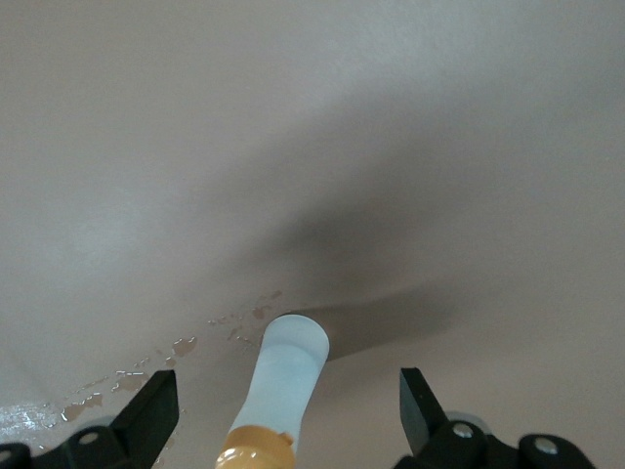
What is the distance that the fingertips are from the sauce located at (289,367)?

176 mm

